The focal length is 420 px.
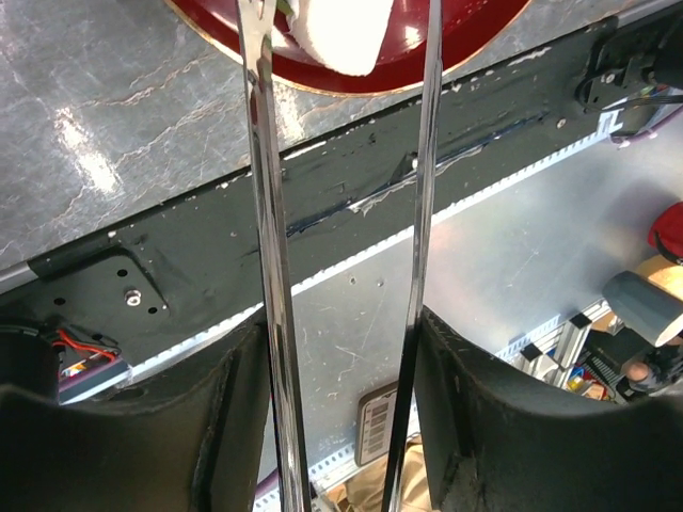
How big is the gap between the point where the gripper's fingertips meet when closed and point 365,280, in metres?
0.253

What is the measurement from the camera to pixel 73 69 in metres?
0.203

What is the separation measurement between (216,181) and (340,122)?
3.74 inches

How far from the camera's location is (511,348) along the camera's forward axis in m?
0.676

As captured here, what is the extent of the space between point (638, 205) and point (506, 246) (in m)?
0.262

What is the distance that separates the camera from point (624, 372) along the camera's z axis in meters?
2.707

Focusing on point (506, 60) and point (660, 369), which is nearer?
point (506, 60)

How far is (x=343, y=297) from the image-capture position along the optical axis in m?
0.400

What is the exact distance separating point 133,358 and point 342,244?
18.7 cm

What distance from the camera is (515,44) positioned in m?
0.323

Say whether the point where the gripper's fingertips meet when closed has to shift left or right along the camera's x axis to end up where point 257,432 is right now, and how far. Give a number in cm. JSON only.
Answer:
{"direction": "left", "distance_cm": 2.2}

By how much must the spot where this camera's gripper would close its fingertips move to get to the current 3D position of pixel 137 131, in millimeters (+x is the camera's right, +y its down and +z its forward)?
(-117, -90, 84)

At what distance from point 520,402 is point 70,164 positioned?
0.830 feet

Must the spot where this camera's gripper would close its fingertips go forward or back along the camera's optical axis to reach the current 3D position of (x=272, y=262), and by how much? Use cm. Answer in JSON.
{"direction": "back", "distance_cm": 3.6}

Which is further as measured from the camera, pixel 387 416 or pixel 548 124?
pixel 387 416

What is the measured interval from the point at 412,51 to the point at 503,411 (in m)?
0.272

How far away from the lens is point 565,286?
2.085ft

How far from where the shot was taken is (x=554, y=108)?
385mm

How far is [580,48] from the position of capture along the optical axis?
357 millimetres

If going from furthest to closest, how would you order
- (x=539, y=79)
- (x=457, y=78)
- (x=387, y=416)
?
(x=387, y=416) > (x=539, y=79) > (x=457, y=78)

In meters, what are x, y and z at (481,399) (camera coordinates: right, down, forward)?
(0.022, 0.024, 0.070)

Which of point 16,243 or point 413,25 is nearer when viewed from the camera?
point 16,243

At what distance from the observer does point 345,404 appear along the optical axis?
1.717 ft

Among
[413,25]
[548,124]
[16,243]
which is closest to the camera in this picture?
[16,243]

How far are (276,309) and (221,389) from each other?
0.132 feet

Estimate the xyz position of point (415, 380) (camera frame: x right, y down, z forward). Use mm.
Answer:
(21, 38, 129)

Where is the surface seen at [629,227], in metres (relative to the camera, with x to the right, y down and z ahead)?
(0.422, -0.044, 0.621)
